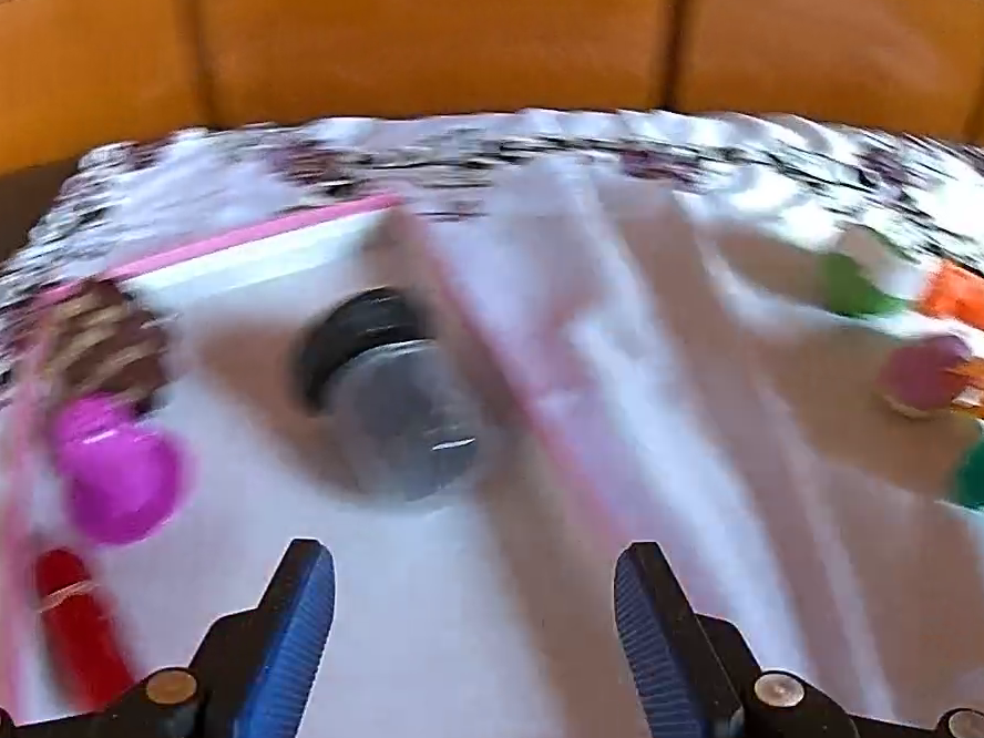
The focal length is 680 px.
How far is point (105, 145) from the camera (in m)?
0.46
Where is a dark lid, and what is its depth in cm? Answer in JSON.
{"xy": [375, 319], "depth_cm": 22.8}
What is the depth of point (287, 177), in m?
0.41
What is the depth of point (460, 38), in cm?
48.7
